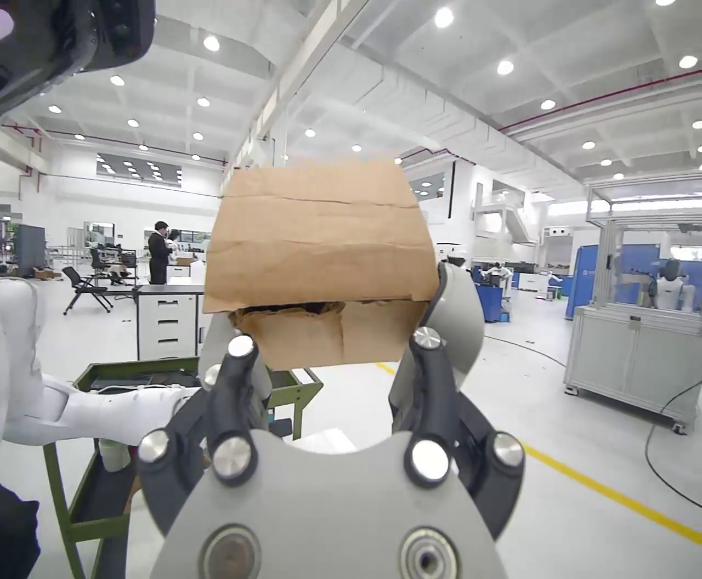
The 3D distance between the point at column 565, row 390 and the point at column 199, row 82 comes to 7.3 m.
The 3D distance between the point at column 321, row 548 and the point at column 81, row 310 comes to 6.8 m.
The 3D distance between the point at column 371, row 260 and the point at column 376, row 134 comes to 6.7 m.
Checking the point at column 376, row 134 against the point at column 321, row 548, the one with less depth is the point at column 321, row 548.
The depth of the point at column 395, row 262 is 0.1 m.
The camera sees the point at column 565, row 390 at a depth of 2.4 m.
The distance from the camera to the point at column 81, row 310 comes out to 4.8 m.
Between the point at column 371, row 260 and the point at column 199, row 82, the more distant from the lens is the point at column 199, row 82.
